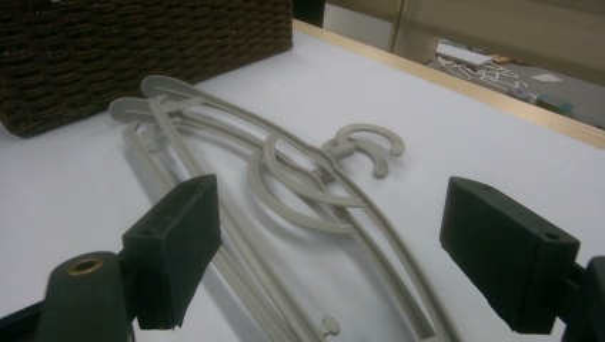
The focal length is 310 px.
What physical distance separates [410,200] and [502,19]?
148.5 cm

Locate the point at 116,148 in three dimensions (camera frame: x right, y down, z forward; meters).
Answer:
(-0.179, -0.023, 0.299)

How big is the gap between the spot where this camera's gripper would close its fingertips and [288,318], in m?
0.109

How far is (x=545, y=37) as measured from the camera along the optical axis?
49.48 inches

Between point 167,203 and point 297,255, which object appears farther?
point 297,255

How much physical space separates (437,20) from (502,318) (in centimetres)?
176.0

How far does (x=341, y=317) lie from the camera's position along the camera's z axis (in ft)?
0.616

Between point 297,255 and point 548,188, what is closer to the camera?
point 297,255

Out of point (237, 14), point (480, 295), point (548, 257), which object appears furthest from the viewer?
point (237, 14)

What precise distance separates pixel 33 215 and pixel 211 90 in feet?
0.741

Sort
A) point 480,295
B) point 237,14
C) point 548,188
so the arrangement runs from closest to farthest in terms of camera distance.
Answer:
point 480,295, point 548,188, point 237,14

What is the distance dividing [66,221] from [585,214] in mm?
415

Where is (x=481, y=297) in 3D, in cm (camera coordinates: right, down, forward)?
(11.7, 8.1, 20.0)

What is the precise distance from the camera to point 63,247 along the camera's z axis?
0.714 ft

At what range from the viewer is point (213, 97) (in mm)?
342

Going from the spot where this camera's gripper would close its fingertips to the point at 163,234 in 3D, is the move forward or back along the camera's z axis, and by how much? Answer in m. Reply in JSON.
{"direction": "back", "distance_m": 0.048}

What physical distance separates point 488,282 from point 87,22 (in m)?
0.376

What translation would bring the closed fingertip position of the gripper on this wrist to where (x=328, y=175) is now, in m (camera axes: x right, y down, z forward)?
(0.015, -0.005, 0.152)

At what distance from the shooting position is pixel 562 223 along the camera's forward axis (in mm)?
247

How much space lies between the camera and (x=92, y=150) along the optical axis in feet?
0.973

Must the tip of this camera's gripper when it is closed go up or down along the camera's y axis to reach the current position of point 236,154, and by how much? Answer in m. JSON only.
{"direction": "up", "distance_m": 0.025}

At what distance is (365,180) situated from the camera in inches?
10.93

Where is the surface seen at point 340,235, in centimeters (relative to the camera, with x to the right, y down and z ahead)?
(2.9, 4.7, 23.2)

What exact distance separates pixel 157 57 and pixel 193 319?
29.7cm

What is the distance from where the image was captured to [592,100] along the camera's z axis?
1.725m

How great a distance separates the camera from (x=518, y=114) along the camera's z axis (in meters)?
0.406

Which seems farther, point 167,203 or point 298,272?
point 298,272
